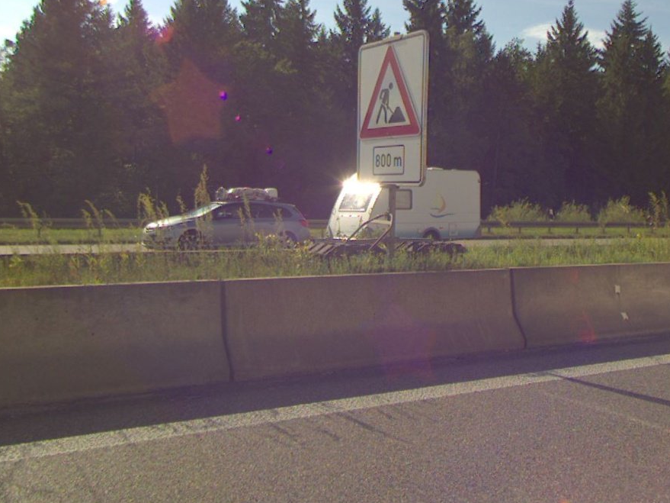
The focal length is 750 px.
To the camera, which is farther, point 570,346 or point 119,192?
point 119,192

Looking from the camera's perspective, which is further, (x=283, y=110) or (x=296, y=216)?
(x=283, y=110)

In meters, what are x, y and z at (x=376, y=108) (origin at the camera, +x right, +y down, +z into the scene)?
(0.48, -1.59, 8.65)

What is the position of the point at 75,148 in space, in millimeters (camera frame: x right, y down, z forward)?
(-21679, -8258, 61655)

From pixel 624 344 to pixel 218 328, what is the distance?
4349 mm

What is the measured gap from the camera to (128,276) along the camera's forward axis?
6.28 meters

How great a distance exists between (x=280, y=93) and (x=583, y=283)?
6468cm

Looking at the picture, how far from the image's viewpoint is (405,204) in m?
22.6

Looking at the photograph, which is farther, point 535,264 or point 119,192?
point 119,192

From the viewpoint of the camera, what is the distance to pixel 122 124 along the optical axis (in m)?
73.1

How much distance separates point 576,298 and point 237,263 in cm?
412

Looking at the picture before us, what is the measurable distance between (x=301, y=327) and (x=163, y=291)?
1.38 m

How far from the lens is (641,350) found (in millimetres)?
7895

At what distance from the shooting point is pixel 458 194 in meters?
23.5

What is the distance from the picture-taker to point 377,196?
78.7ft

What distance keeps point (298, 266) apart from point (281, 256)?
3.29 ft

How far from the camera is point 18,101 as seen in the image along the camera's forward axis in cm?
6168

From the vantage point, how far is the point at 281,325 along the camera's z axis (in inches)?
273

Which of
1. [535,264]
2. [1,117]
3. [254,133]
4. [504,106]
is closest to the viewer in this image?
[535,264]

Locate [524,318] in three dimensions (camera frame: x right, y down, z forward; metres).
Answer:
(2.12, 0.72, 8.54)

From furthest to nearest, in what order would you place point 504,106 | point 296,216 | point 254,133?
point 504,106, point 254,133, point 296,216

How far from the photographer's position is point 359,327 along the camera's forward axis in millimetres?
7340

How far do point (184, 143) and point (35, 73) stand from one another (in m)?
12.5
